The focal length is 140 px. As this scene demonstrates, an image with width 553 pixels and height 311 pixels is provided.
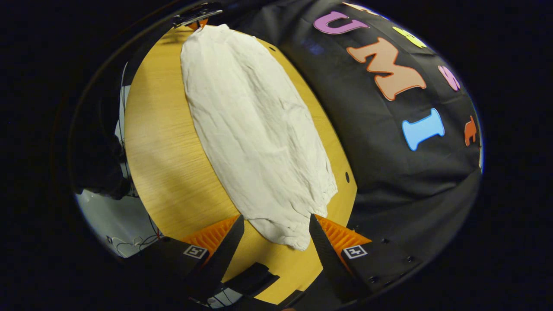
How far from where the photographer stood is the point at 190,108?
0.532ft

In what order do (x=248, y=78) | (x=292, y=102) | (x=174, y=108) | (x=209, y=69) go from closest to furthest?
(x=174, y=108)
(x=209, y=69)
(x=248, y=78)
(x=292, y=102)

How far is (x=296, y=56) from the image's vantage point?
64.0cm

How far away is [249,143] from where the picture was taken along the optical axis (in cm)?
21.5

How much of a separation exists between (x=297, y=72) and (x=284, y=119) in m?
0.626

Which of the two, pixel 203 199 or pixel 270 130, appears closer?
pixel 203 199

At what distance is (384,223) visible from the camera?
1.814ft

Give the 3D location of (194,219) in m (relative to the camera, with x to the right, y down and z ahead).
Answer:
(-0.095, 0.079, 0.126)

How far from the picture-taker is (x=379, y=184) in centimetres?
61.9

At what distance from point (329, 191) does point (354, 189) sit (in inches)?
15.95

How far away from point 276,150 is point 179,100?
0.194 meters

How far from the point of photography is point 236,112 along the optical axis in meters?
0.215

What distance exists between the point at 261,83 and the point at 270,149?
17.4cm

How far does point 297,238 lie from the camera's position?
210mm

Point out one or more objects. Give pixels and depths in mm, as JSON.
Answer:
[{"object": "trousers", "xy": [255, 129], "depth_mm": 234}, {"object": "black cloth wall", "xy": [388, 173], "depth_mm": 561}]

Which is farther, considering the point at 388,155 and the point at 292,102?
the point at 388,155

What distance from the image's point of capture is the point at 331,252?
7.2 cm

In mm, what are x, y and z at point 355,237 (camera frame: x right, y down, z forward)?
(66, 74, 84)
